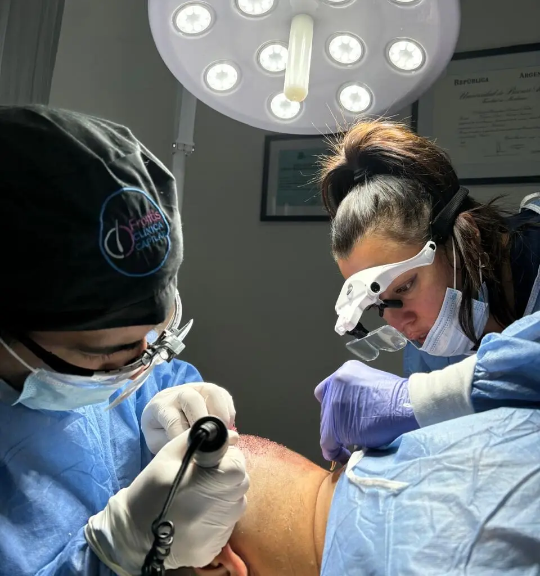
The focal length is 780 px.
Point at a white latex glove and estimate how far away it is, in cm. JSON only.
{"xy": [183, 412], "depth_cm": 83.2}
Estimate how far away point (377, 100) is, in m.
0.875
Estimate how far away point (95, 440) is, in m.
0.813
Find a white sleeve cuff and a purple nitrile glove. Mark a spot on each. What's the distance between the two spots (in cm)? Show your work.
White sleeve cuff: pixel (442, 392), depth ~ 70.8 cm
Purple nitrile glove: pixel (362, 409), depth ~ 74.8 cm
Offset in the image plane ~ 7.2 cm
Depth offset = 74.8 - 70.8 = 4.0 cm
Distance = sqrt(offset in the image plane**2 + depth offset**2) = sqrt(7.2**2 + 4.0**2) = 8.2 cm
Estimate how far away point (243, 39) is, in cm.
83.3
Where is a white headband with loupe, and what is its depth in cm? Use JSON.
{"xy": [378, 283], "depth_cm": 88.2}
